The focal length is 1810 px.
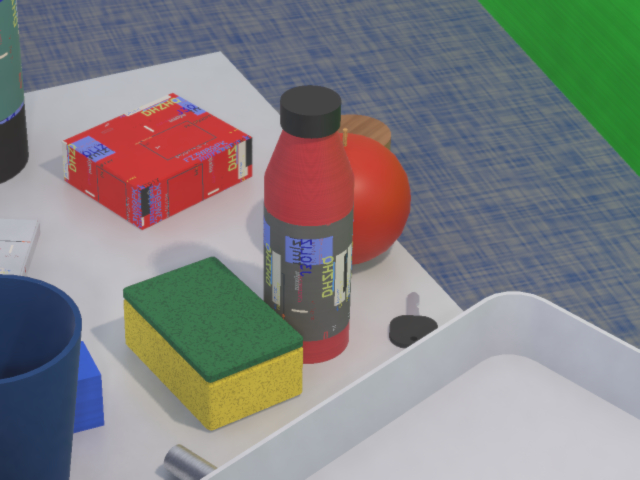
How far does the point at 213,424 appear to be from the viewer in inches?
35.30

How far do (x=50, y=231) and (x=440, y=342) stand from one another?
26.3cm

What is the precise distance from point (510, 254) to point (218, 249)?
0.17 meters

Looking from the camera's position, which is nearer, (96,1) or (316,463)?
(316,463)

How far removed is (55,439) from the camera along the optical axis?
2.652 ft

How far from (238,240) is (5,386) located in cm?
29.4

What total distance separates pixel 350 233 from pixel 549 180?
228 mm

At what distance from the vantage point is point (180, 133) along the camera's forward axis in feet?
3.55

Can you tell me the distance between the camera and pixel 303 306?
0.93 meters

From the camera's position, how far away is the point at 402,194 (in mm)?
996

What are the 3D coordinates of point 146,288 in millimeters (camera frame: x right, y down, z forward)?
(-90, 25, 937)

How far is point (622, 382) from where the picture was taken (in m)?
0.91

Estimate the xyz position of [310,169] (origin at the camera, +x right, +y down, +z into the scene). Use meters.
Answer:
(-0.005, -0.035, 0.886)

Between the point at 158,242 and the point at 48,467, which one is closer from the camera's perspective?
the point at 48,467

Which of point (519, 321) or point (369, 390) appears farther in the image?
point (519, 321)

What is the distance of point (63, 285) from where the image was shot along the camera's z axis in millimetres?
1002

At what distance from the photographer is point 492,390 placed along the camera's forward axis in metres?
0.93
